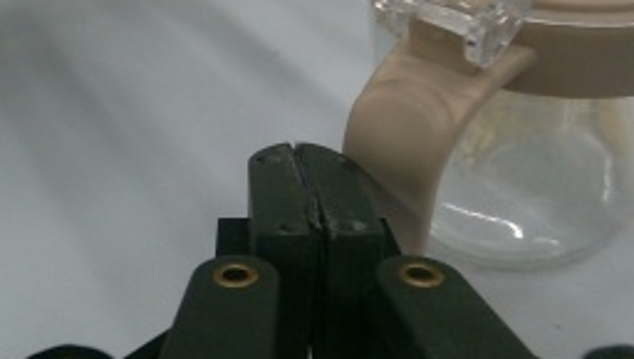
**Estimate the camera's range to the surface at x=3, y=186. In cm, please. Round it. Say it as you would aloud.**
Twenty centimetres.

**What's the depth to the surface at x=427, y=70 (cm)? Round it. Say it as you would aloud.**
Nine centimetres.

**Measure the straight-line distance from the surface at x=199, y=80 to the surface at x=533, y=258. In cm, please. Round it. Say it as you would aloud.**
Fourteen centimetres.

**In three-dimensional space, how far apart are the surface at x=3, y=186 and the surface at x=630, y=177 (cm)? Round it. Say it as you would aloud.**
Twenty-two centimetres.

